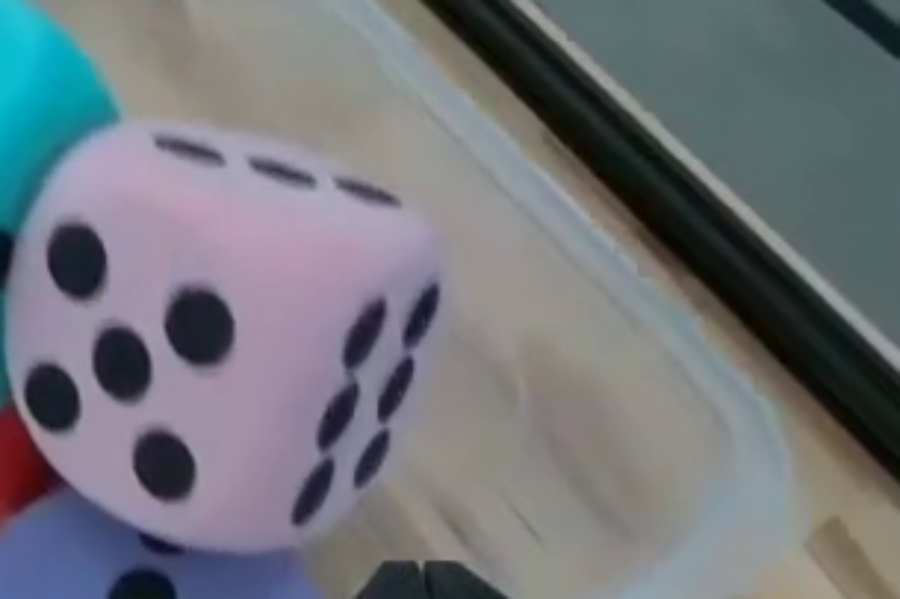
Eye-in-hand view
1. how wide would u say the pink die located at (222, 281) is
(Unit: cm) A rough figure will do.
about 10 cm
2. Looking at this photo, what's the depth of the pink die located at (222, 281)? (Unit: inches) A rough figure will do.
about 7 in
